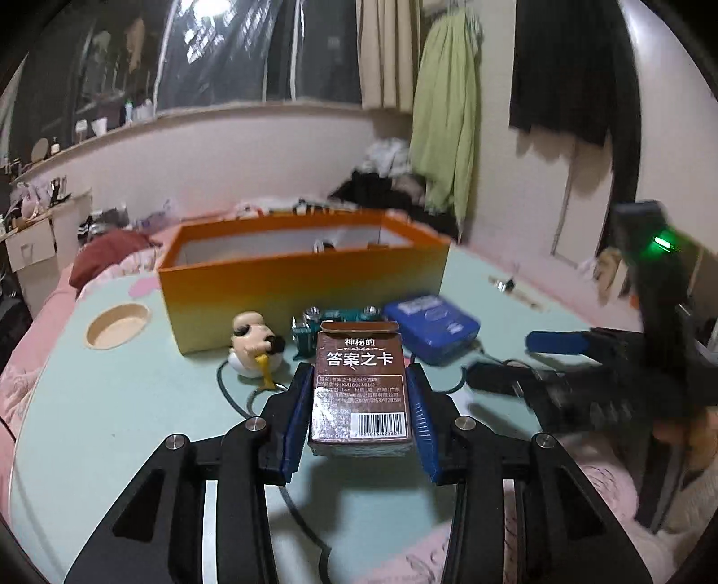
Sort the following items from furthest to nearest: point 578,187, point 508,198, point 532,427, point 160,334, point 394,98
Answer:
1. point 394,98
2. point 508,198
3. point 578,187
4. point 160,334
5. point 532,427

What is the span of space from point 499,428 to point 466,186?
114.2 cm

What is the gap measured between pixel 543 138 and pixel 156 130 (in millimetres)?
1713

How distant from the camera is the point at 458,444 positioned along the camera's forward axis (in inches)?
2.67

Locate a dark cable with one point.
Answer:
(225, 393)

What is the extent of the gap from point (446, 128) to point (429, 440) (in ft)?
4.194

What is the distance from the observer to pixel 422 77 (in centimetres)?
98.5

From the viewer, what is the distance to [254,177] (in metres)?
1.246

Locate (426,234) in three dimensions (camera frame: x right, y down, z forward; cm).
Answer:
(7.1, -6.8, 27.3)

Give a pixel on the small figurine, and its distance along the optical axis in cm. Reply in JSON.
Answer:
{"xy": [256, 346], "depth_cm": 15.4}

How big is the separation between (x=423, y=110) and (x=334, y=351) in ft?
4.358

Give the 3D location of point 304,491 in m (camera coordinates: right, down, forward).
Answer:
(-0.025, 0.089, 0.105)

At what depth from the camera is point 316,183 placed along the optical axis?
1388 millimetres

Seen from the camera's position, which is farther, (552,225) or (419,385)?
(552,225)

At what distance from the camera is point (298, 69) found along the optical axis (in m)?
1.050

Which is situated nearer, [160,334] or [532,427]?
[532,427]

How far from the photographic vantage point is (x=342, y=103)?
4.066 ft

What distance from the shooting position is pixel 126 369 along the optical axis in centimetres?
14.7

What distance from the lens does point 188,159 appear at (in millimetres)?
1054

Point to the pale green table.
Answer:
(112, 426)

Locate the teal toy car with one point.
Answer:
(314, 323)

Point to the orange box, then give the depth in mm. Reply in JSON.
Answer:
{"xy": [305, 278], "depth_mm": 196}
